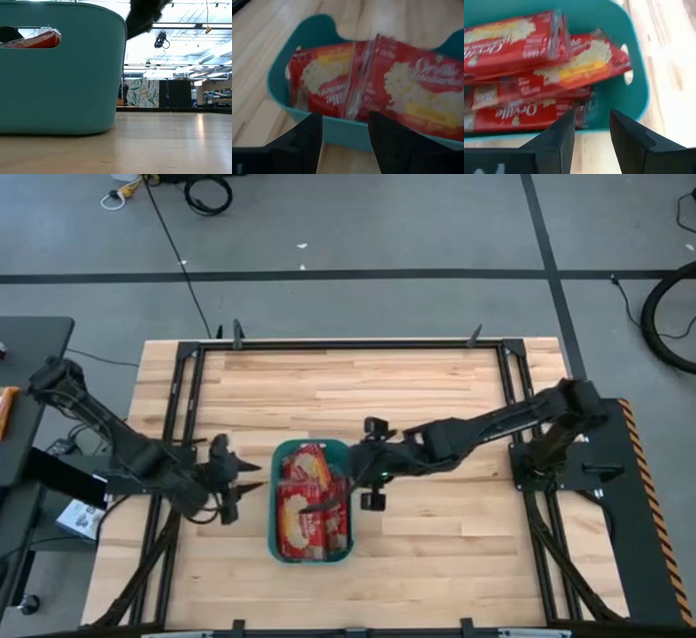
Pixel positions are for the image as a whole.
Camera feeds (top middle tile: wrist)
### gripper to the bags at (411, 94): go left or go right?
Right for the bags at (411, 94).

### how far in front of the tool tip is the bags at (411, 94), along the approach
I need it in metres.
0.068 metres forward.

